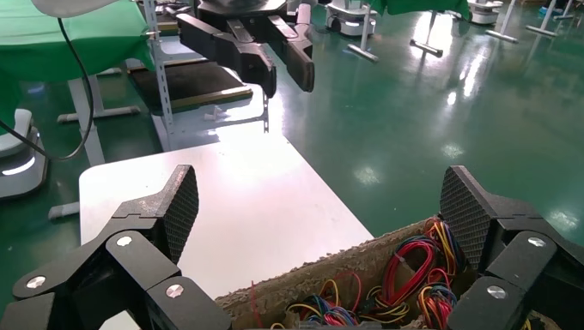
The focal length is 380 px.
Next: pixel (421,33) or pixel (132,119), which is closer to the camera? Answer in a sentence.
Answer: Pixel (132,119) is in front.
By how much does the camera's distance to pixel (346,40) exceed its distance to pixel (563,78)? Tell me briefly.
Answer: About 0.81 m further away.
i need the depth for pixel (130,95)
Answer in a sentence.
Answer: It's 2.66 m away.
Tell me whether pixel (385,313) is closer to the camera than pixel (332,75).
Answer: Yes
